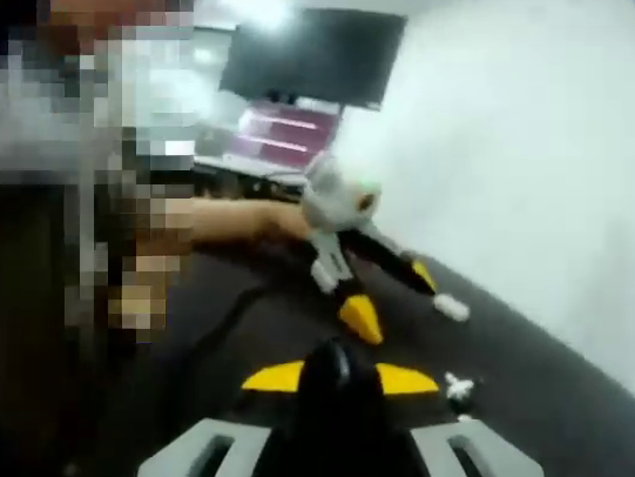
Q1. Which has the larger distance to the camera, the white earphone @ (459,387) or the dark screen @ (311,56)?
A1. The dark screen

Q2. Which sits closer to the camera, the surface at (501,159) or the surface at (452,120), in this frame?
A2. The surface at (501,159)

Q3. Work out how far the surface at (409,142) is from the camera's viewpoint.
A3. Approx. 106.4 cm

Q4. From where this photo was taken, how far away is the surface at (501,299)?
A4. Approx. 50.7 cm

